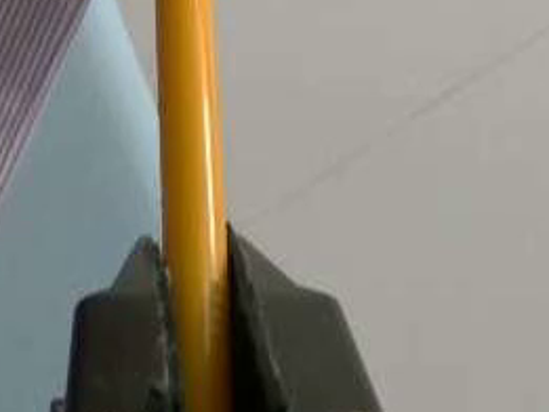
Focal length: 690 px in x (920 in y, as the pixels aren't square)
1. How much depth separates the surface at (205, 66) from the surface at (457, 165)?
approx. 51.6 cm
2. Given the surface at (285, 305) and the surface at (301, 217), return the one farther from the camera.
the surface at (301, 217)
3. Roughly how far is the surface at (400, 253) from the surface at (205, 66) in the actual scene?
approx. 51.4 cm
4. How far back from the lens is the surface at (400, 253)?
approx. 62.9 cm
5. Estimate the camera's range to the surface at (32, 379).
approx. 49.9 cm
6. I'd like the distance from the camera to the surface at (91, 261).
approx. 52.9 cm
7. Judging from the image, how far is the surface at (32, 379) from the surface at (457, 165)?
approx. 39.1 cm
